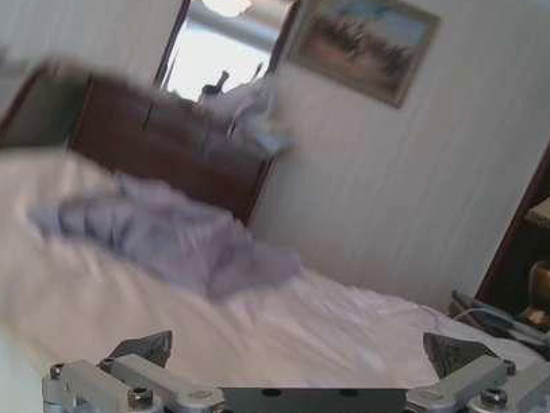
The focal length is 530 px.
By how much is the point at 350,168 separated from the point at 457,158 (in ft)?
2.154

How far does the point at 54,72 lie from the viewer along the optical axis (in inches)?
106.50

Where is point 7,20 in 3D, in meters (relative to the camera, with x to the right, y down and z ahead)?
(-1.692, -1.176, 3.356)

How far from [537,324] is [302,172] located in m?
1.680

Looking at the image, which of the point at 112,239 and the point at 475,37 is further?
the point at 475,37

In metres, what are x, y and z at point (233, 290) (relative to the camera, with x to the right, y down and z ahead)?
(-0.084, 0.170, 1.062)

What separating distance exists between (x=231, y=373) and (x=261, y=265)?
1.868 ft

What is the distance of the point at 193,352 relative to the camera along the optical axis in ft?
2.433

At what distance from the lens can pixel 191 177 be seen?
2957mm

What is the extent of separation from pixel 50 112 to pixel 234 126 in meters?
1.062

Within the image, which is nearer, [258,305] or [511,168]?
[258,305]

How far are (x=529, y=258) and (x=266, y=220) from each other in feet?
5.233

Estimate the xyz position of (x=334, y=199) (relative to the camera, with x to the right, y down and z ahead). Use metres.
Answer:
(0.375, -0.047, 3.365)

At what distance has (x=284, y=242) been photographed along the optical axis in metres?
3.424

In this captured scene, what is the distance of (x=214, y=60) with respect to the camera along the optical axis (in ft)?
10.777

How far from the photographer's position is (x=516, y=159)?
10.686 feet

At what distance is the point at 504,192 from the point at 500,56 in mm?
824

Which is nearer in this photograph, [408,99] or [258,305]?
[258,305]

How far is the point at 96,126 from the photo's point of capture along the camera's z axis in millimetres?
2960

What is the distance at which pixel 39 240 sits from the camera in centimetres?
91.4

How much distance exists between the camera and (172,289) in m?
0.955
